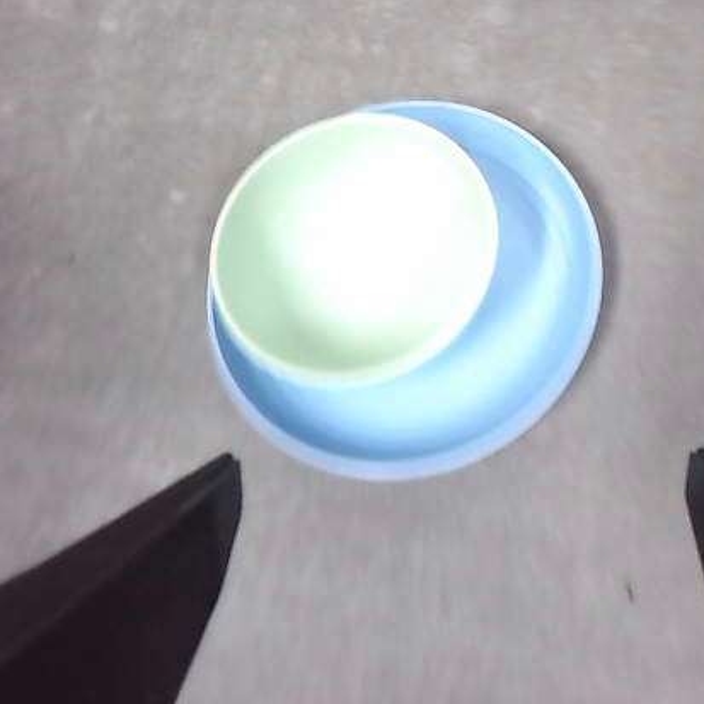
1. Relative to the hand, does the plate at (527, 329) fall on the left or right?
Right.
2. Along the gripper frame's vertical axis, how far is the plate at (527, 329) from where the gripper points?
Down 8.6 centimetres.
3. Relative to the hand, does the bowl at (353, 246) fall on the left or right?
Left.
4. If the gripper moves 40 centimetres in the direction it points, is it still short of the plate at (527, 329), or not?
No.
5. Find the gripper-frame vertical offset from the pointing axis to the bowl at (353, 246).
Down 5.7 centimetres.
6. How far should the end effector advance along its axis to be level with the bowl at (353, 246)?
30.0 centimetres.
